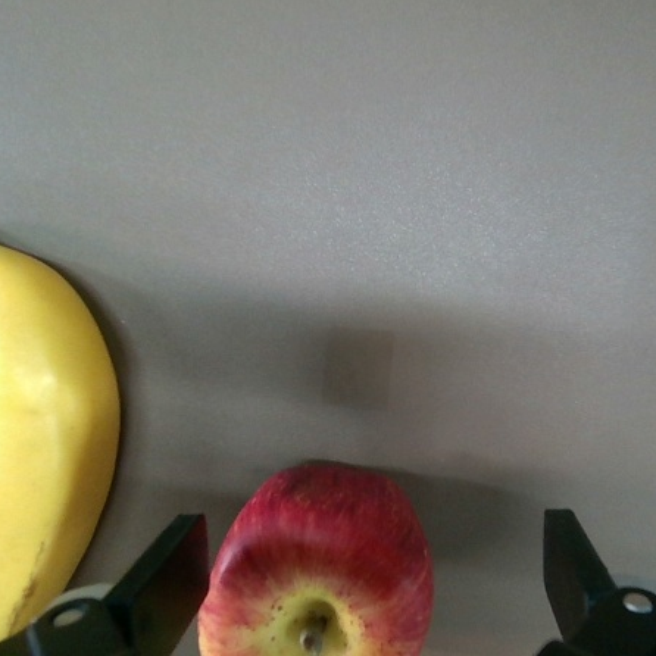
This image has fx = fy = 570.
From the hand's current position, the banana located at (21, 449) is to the left.
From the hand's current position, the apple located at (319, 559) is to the left.
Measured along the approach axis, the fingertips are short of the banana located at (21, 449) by 0.01 m.
